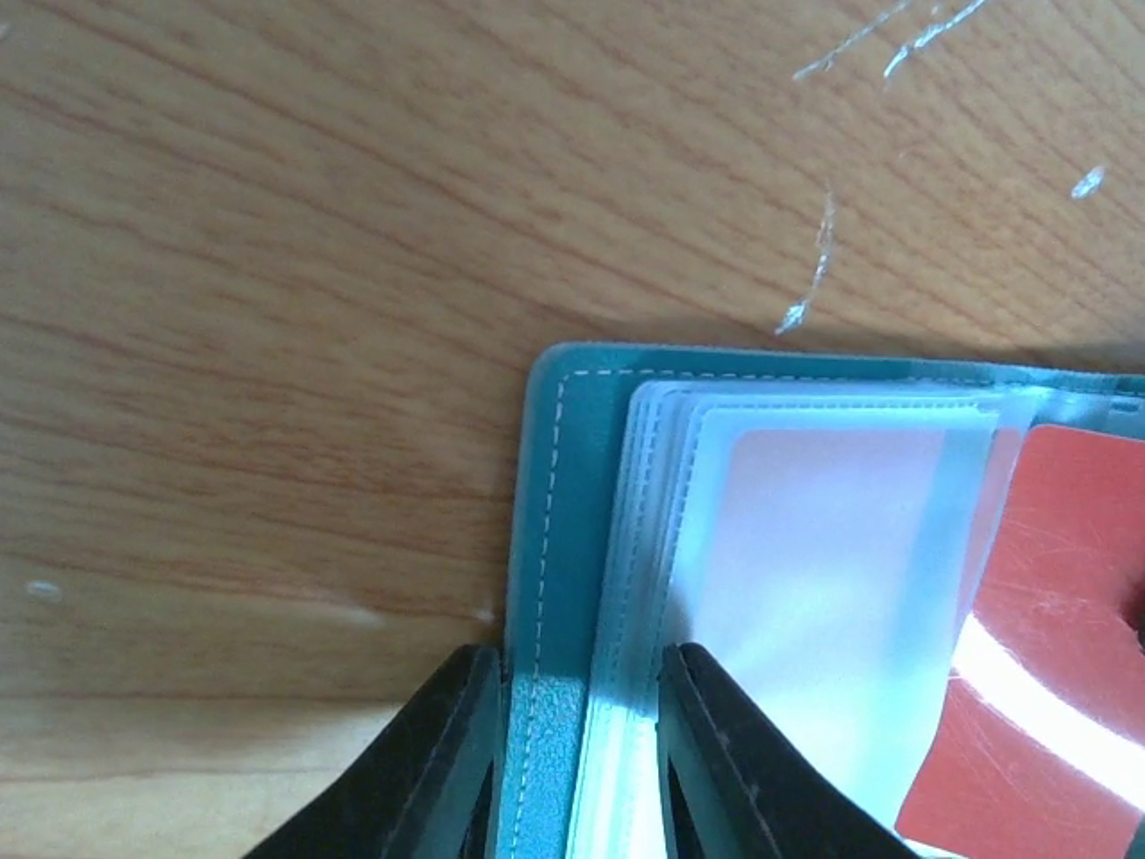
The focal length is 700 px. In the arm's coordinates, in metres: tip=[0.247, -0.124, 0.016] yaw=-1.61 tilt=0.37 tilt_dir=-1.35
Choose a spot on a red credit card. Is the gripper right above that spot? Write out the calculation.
Red credit card: pixel (1034, 761)
Where the gripper would land: (572, 680)
Gap right in the picture ≈ 0.092 m
Gap up in the picture ≈ -0.039 m
Picture right, in the arm's axes = (cos(yaw), sin(yaw)) = (cos(-1.61), sin(-1.61)) = (-0.039, -0.999)
Picture up, in the arm's axes = (-sin(yaw), cos(yaw)) = (0.999, -0.039)
Move = gap right × picture right + gap up × picture up = 0.092 × (-0.039, -0.999) + (-0.039) × (0.999, -0.039) = (-0.043, -0.090) m
Goal = tip + move = (0.247, -0.124) + (-0.043, -0.090) = (0.204, -0.214) m
Distance to move = √((-0.043)² + (-0.090)²) = 0.100 m
Lined up (within 0.02 m)? 0.100 ≥ 0.02, so no
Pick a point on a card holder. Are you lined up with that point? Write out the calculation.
Card holder: pixel (582, 464)
Where the gripper would land: (572, 680)
Gap right in the picture ≈ 0.002 m
Gap up in the picture ≈ 0.032 m
Picture right, in the arm's axes = (cos(yaw), sin(yaw)) = (cos(-1.61), sin(-1.61)) = (-0.039, -0.999)
Picture up, in the arm's axes = (-sin(yaw), cos(yaw)) = (0.999, -0.039)
Move = gap right × picture right + gap up × picture up = 0.002 × (-0.039, -0.999) + 0.032 × (0.999, -0.039) = (0.032, -0.003) m
Goal = tip + move = (0.247, -0.124) + (0.032, -0.003) = (0.279, -0.127) m
Distance to move = √(0.032² + (-0.003)²) = 0.032 m
Lined up (within 0.02 m)? 0.032 ≥ 0.02, so no
